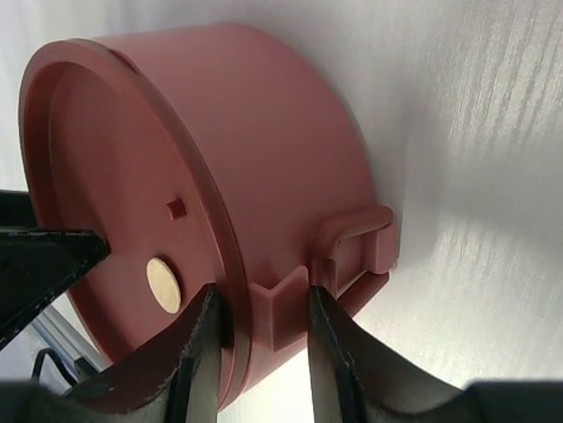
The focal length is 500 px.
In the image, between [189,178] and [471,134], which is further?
[471,134]

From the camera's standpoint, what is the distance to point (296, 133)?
0.15m

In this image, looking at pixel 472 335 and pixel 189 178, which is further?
pixel 472 335

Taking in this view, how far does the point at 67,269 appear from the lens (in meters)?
0.19

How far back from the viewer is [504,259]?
0.15 m

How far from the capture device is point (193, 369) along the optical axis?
0.292 feet

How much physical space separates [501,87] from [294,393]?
182mm

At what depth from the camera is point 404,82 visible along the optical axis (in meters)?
0.15

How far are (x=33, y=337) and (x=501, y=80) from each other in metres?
0.67

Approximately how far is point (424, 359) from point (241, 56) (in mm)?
126

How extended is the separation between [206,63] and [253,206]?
47mm

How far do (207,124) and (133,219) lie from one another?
0.07 meters

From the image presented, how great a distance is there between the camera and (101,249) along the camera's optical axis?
0.20m

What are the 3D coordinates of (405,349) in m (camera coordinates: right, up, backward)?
(0.048, -0.053, -0.189)

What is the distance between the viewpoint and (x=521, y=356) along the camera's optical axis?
0.510 feet

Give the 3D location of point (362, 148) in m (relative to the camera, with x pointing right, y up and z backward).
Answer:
(0.028, 0.022, -0.173)

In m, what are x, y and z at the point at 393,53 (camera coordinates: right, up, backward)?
(0.034, 0.048, -0.154)

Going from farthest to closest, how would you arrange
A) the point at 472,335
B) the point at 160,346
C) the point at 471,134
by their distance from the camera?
the point at 472,335
the point at 471,134
the point at 160,346

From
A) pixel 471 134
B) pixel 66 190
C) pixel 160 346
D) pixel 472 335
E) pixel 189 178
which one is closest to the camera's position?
pixel 160 346

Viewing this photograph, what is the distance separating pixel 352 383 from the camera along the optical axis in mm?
79

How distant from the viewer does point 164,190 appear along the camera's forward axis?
0.16m

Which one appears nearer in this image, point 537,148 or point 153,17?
point 537,148

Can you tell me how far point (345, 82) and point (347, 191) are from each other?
39 mm
